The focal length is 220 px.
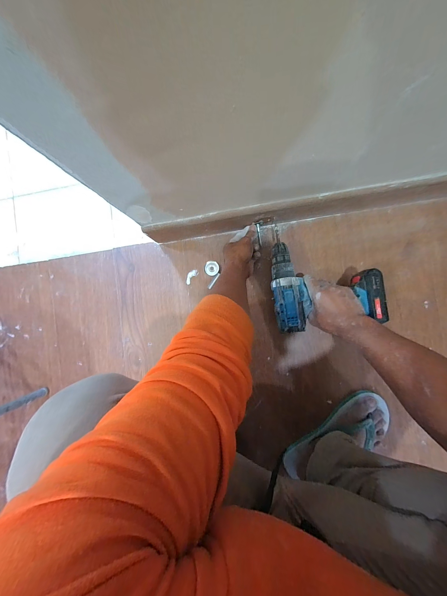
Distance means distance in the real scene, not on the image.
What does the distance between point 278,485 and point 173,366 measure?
323 mm

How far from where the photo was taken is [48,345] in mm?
624

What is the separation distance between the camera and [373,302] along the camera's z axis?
430 mm

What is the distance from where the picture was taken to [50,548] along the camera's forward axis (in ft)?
0.315

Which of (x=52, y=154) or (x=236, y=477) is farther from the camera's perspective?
(x=236, y=477)

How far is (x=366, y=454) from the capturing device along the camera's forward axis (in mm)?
399

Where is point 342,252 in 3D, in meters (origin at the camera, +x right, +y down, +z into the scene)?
(0.292, -0.111, 0.548)

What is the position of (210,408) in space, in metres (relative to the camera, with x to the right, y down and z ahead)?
(-0.012, 0.096, 0.195)

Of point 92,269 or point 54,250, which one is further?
point 54,250

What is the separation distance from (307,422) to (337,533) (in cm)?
27.7

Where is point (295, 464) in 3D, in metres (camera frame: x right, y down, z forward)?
(0.170, 0.389, 0.522)

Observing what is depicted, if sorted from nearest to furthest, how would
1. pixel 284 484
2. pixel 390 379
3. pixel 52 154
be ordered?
pixel 52 154, pixel 390 379, pixel 284 484

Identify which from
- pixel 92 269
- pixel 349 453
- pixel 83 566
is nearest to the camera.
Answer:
pixel 83 566

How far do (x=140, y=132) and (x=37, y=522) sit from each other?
0.330 metres

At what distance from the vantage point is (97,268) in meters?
0.619

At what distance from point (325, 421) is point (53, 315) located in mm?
772

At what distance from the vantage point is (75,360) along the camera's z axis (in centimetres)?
61.4

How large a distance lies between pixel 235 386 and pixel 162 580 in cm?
13.7

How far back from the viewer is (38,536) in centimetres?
9.9

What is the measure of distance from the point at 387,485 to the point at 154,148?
0.551 m

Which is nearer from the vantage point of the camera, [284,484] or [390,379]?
[390,379]

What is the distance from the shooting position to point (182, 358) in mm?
235

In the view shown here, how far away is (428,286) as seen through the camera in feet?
1.735
